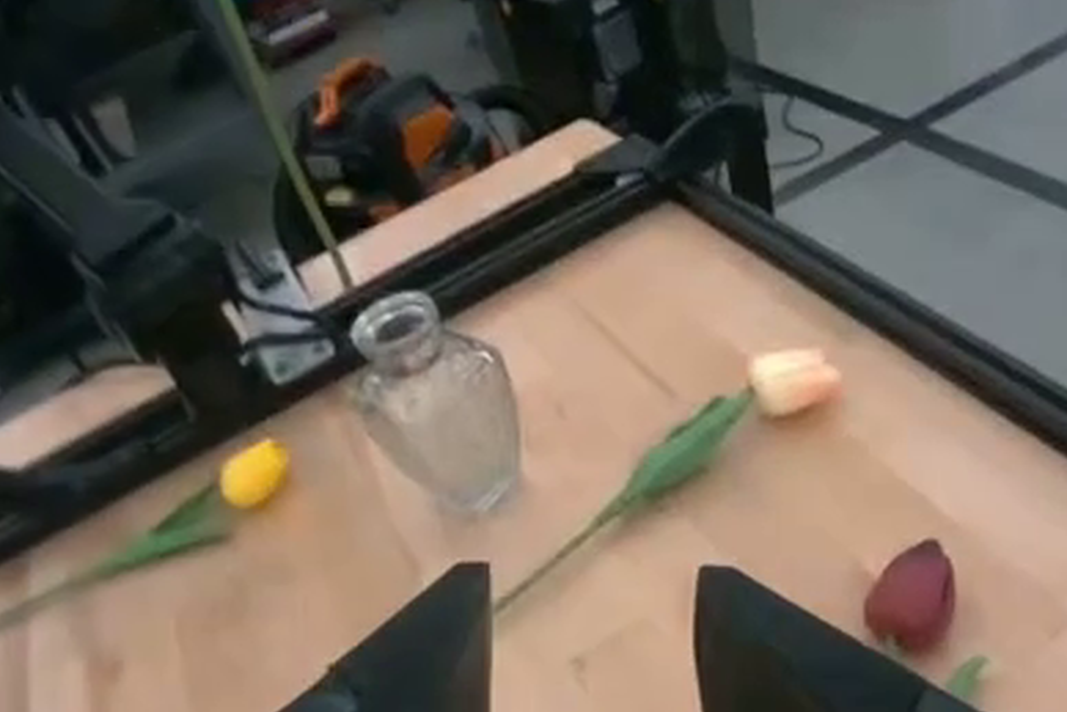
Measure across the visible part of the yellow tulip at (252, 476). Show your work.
True size ≈ 4.7 cm
Edges: (221, 493), (286, 458)
Apparent size = √((286 - 221)² + (493 - 458)²) = 74 px
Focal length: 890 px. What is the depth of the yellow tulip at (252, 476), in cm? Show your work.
Depth = focal length · true size / apparent size = 890 · 4.7 / 74 = 56.5 cm
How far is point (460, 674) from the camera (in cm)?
7.5
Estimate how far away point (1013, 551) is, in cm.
39.8
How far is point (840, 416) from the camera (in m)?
0.48
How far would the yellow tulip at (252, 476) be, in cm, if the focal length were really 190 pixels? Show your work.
Depth = focal length · true size / apparent size = 190 · 4.7 / 74 = 12.1 cm
